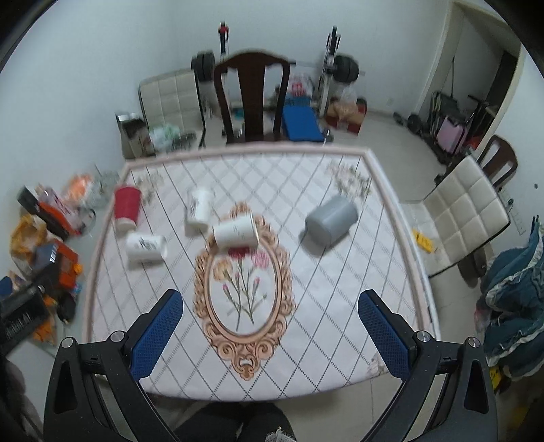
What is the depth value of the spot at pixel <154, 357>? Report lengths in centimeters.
7.2

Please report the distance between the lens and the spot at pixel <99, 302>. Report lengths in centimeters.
38.3

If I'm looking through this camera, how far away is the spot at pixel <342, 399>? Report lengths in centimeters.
80.8

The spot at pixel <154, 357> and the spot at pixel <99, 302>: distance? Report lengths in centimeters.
51.3

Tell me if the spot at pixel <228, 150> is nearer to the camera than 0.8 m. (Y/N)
Y.

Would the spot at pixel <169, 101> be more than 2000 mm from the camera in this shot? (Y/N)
N.

